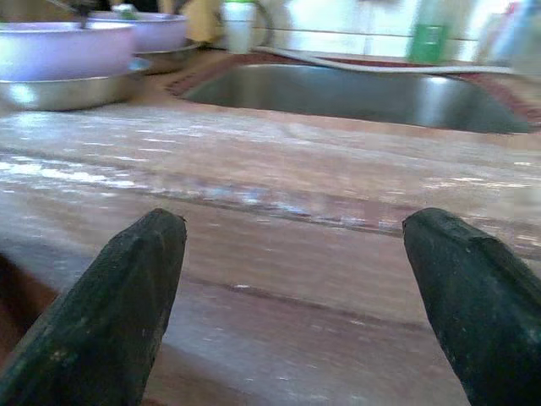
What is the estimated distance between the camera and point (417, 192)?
0.653 ft

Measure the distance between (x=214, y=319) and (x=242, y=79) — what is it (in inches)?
17.95

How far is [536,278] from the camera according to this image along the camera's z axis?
2.55 inches

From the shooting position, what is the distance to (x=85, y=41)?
1.005ft

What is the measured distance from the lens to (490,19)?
1.816 feet

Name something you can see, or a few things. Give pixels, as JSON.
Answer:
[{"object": "sink", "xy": [355, 94]}]

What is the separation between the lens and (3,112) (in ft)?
1.025

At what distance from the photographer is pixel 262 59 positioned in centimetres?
62.2

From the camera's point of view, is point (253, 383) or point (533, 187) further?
point (253, 383)

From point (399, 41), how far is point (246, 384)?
2.040 ft

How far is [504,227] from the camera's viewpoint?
17.3 centimetres

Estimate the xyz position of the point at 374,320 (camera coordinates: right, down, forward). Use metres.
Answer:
(0.063, 0.074, 0.206)

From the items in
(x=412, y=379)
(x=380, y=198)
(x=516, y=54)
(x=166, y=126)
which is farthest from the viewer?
(x=516, y=54)

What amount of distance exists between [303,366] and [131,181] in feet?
0.664

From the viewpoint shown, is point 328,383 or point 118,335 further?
point 328,383

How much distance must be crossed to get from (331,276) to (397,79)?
0.484 m

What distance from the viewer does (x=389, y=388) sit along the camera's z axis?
0.864 ft

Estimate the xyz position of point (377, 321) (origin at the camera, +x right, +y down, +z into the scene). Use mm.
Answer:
(65, 75, 206)
